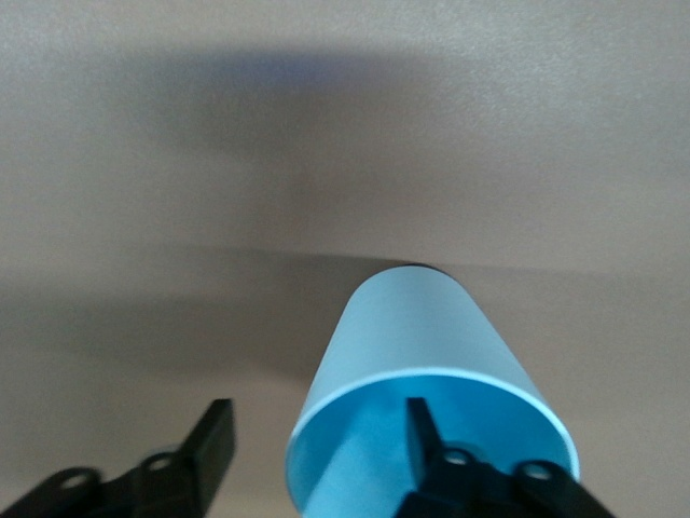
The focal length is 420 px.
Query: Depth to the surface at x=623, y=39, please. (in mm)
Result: Approximately 137 mm.
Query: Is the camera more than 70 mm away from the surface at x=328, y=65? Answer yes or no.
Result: yes
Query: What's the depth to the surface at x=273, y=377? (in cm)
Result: It's roughly 20.3 cm from the lens.
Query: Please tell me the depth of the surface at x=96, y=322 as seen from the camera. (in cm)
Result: 19.8 cm or so.
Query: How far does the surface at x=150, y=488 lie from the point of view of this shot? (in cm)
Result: 9.9 cm from the camera.
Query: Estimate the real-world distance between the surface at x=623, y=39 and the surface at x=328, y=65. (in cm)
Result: ~9.9 cm
